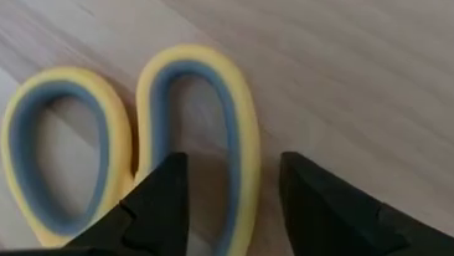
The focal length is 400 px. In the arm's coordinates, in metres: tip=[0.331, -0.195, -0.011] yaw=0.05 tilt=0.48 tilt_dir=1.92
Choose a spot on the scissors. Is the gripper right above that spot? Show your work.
Scissors: pixel (146, 132)
Going straight down, the gripper lands at: (235, 166)
Offset right in the picture ~ -0.022 m
Offset up in the picture ~ 0.009 m
Picture right, in the arm's axes = (cos(yaw), sin(yaw)) = (cos(0.05), sin(0.05)) = (0.999, 0.050)
Picture up, in the arm's axes = (-sin(yaw), cos(yaw)) = (-0.050, 0.999)
Move = offset right * picture right + offset up * picture up = -0.022 * (0.999, 0.050) + 0.009 * (-0.050, 0.999) = (-0.022, 0.008) m
New position = tip + move = (0.331, -0.195) + (-0.022, 0.008) = (0.309, -0.187) m
Length of the move = sqrt((-0.022)**2 + 0.008**2) = 0.023 m
Lined up (within 0.02 m)? 0.023 >= 0.02, so no
